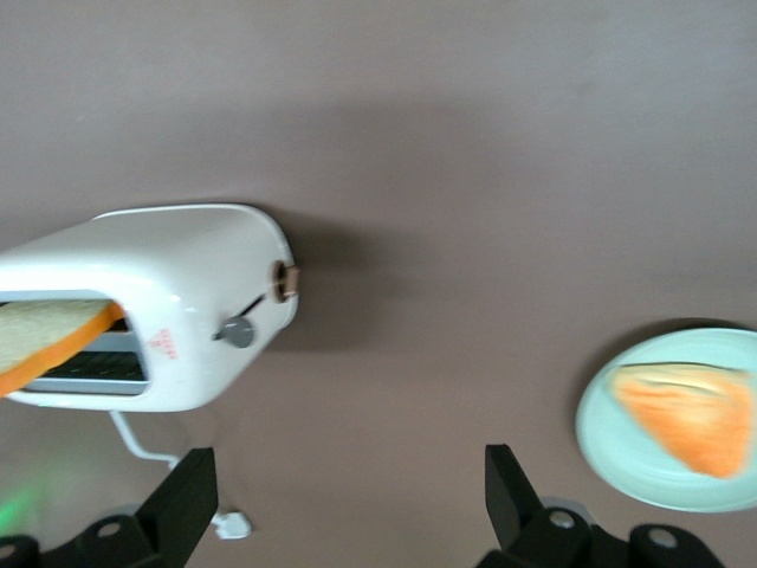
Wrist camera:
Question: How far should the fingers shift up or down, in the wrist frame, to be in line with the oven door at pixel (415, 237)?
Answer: oven door not found

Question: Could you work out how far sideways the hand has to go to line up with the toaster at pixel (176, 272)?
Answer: left 13.3 centimetres

